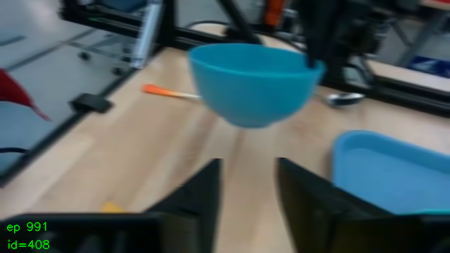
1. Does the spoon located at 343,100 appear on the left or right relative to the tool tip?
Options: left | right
right
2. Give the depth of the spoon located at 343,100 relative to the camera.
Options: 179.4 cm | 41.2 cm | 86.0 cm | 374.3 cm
41.2 cm
